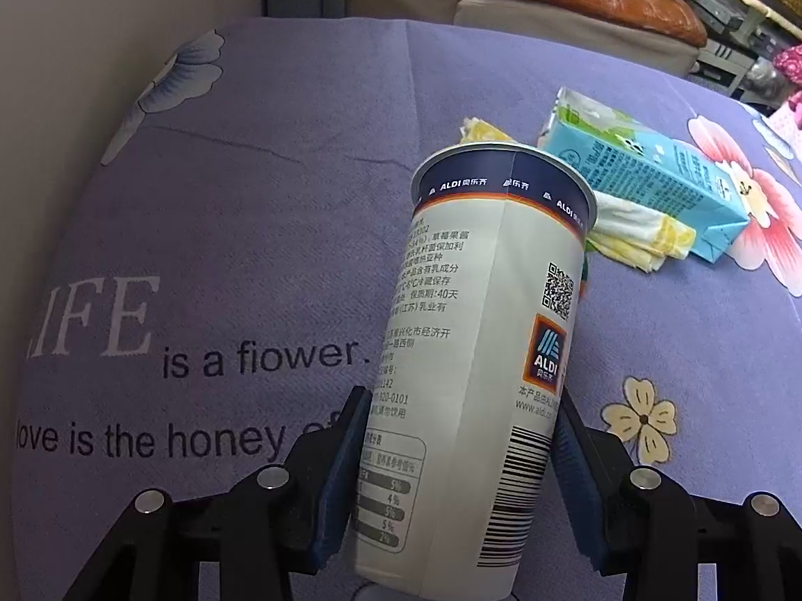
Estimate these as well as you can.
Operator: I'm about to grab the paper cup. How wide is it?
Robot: About 4 cm.
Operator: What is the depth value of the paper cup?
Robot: About 9 cm.
